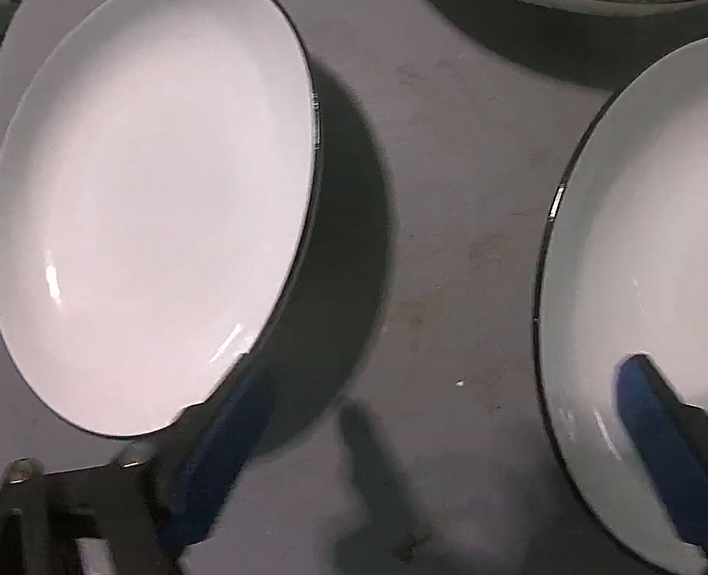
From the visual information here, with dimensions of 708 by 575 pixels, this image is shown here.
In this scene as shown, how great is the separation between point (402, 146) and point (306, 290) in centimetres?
5.1

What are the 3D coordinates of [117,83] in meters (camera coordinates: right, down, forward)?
(-0.102, -0.079, 0.160)

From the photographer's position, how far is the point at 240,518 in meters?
0.137

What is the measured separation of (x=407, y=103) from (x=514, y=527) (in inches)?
5.09

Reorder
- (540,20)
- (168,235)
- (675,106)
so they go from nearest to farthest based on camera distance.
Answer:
(675,106), (540,20), (168,235)

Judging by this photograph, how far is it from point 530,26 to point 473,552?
163mm

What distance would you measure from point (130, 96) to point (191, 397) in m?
0.117

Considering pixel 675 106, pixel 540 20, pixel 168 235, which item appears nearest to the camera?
pixel 675 106

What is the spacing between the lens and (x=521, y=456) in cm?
11.5

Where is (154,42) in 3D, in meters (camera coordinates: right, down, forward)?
(-0.083, -0.091, 0.152)

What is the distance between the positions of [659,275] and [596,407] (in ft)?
0.132

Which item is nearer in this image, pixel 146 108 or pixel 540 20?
pixel 540 20

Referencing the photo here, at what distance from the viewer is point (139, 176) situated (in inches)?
6.13

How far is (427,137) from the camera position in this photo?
128mm

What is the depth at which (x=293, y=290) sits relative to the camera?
13.6 centimetres

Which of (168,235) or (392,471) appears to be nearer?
(392,471)

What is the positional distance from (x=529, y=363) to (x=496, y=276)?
0.025 m

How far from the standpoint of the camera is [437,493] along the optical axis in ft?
0.396

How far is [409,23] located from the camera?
0.435 feet

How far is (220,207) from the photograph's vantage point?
14.4 centimetres

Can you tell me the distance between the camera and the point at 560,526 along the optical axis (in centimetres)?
11.1

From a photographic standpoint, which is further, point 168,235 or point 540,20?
point 168,235

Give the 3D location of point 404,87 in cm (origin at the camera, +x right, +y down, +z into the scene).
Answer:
(1.4, -6.1, 13.1)
